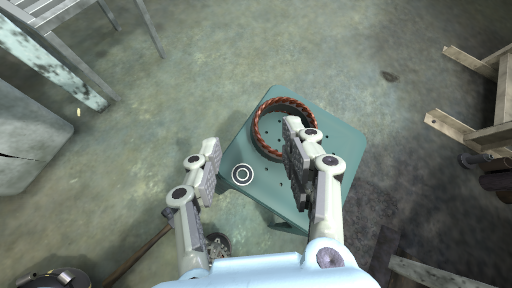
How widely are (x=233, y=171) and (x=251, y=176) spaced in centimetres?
3.3

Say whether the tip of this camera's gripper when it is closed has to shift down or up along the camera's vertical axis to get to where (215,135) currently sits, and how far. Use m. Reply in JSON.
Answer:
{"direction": "up", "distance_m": 0.044}

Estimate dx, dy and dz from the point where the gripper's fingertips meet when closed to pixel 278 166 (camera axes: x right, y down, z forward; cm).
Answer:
(4.7, 4.0, 19.9)

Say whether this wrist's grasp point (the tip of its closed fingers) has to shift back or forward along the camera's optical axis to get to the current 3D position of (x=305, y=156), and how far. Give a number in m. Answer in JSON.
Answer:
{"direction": "back", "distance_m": 0.050}

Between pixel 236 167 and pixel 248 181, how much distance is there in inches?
1.28

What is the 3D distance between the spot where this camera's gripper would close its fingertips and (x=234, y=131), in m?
0.736

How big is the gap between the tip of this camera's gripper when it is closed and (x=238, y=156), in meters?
0.198

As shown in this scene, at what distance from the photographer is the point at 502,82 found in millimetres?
1033

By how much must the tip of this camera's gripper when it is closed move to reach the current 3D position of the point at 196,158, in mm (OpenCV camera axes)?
(-37, 6, -24)

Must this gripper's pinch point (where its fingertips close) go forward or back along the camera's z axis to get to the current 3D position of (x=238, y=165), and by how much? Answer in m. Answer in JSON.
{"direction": "forward", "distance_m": 0.176}

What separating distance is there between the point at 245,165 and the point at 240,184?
3.5cm

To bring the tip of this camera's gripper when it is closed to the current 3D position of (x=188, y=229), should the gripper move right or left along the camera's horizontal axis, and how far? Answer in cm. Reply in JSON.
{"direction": "left", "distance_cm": 2.6}

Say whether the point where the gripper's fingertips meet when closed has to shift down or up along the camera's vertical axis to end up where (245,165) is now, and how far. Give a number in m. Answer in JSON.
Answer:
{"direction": "down", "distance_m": 0.035}

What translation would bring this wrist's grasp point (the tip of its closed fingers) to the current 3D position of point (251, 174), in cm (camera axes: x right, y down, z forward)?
(-0.5, 5.1, 17.4)

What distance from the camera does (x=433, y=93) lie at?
113.0cm

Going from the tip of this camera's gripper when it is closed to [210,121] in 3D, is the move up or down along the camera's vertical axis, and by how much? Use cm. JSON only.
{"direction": "up", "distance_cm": 11.3}

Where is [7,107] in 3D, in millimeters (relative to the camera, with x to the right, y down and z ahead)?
(-734, -108, 530)

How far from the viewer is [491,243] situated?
0.869 meters

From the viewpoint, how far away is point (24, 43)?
490 mm

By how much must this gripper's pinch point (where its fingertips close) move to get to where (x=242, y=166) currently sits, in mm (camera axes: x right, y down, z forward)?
(-21, 37, 177)
